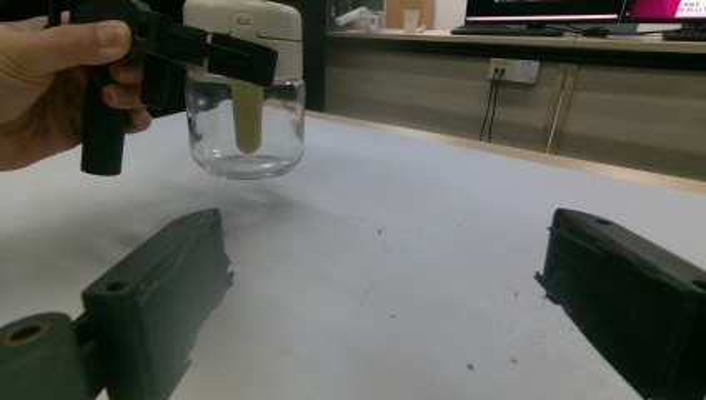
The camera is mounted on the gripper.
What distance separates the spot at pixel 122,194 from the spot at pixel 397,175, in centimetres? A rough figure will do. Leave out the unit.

26

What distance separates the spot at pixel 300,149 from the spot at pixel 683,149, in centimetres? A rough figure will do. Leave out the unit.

147

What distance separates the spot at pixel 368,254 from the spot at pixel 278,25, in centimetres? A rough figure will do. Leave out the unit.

16

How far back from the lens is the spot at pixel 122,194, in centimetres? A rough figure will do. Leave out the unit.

34

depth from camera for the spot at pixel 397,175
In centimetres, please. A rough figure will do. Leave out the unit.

37

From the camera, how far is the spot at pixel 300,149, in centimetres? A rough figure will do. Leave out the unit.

28

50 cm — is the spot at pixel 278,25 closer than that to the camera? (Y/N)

Y

